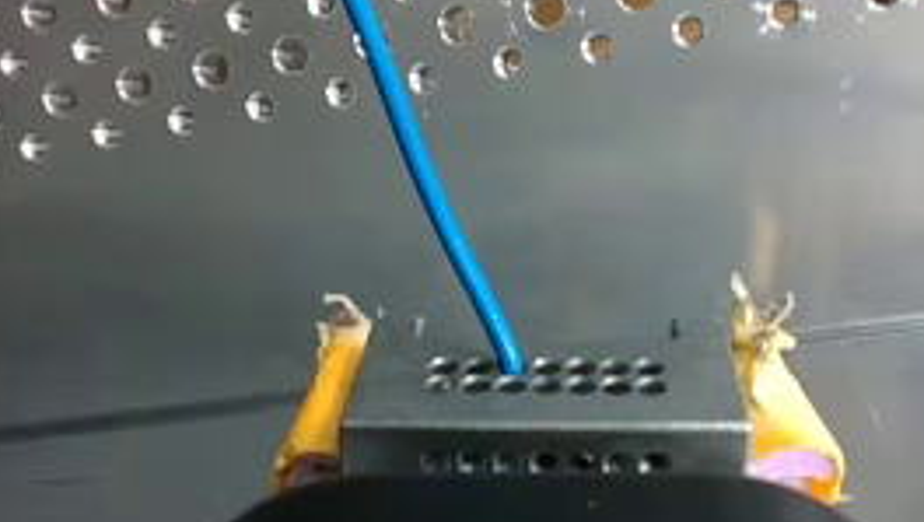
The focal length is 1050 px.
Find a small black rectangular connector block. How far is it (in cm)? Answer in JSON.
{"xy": [621, 404], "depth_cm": 11.0}
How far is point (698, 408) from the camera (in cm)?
11.0
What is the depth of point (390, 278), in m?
0.252
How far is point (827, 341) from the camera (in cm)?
25.3
